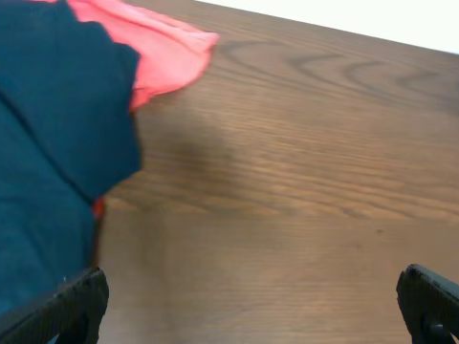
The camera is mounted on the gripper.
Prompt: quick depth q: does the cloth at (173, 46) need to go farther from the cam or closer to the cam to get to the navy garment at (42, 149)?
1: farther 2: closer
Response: 2: closer

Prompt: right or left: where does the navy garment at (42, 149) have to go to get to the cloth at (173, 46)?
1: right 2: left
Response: 1: right

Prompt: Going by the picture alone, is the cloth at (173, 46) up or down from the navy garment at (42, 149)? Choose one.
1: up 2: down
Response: 1: up

